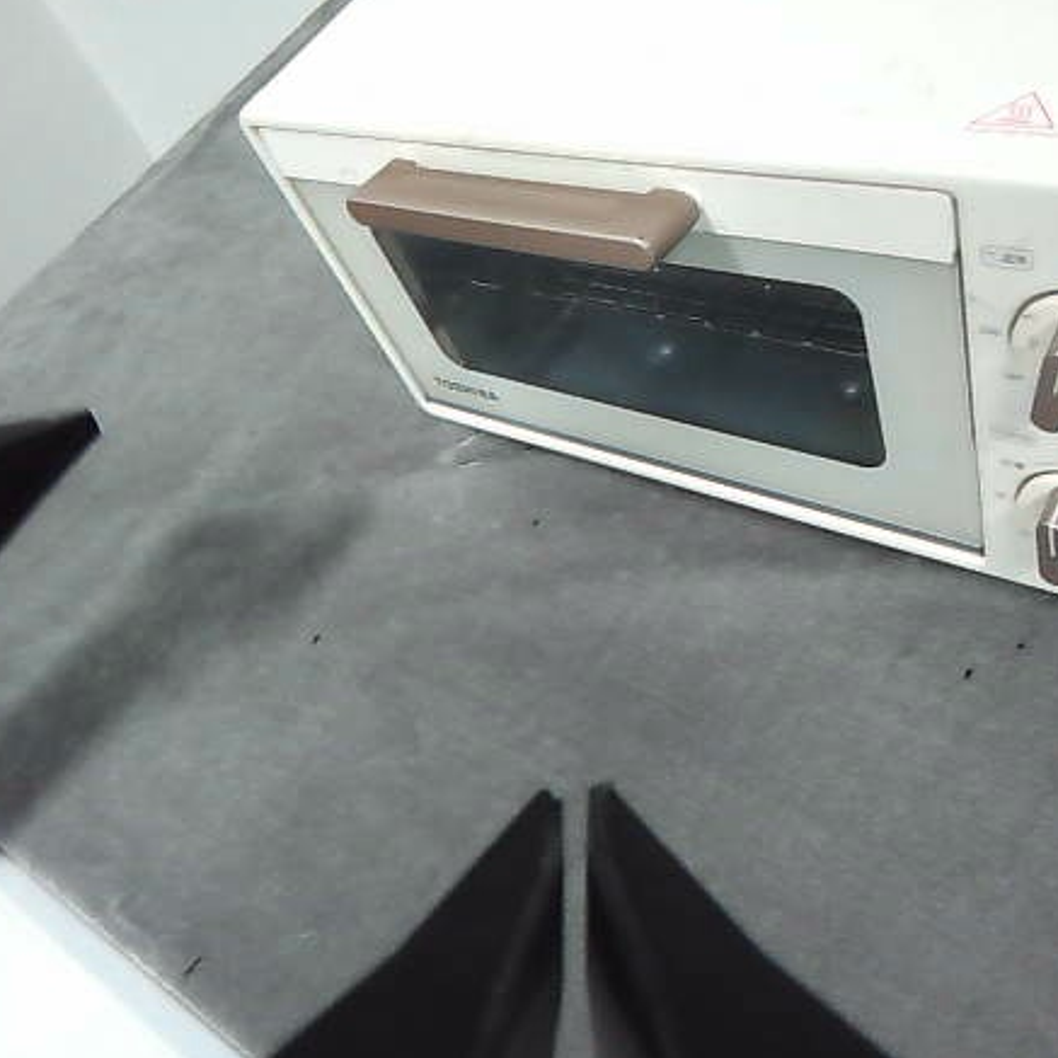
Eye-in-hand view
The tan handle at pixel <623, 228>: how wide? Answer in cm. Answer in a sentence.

I'd say 2.4 cm.

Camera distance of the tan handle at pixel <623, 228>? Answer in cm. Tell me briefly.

Approximately 33.1 cm.

